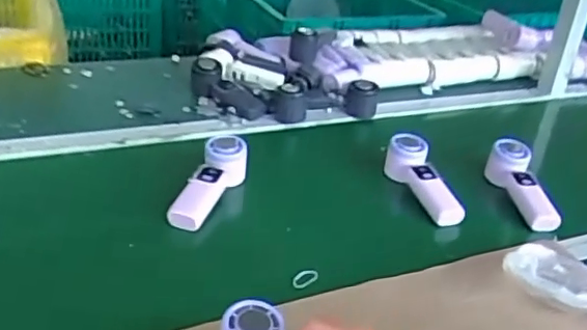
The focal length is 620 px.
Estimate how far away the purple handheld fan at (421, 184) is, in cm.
90.4
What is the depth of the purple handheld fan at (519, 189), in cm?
91.4
